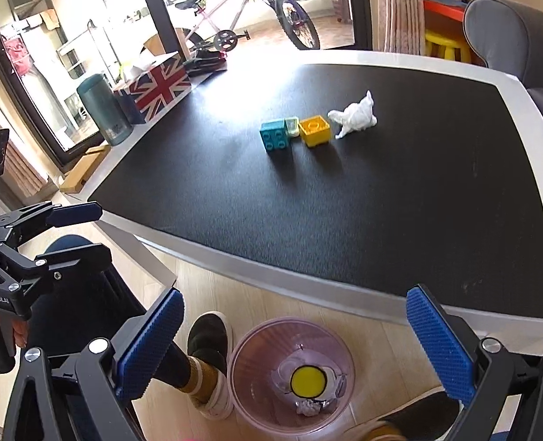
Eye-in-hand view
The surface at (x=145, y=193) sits 356 millimetres from the camera.
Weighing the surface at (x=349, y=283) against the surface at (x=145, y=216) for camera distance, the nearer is the surface at (x=349, y=283).
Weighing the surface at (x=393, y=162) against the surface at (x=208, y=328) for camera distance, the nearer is the surface at (x=393, y=162).
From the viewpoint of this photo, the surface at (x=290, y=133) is 342 millimetres away.
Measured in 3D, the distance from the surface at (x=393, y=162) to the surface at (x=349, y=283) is 152 millimetres.
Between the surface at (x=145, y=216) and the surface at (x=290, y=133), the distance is 217 millimetres.
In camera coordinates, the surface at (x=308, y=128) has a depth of 319 millimetres.
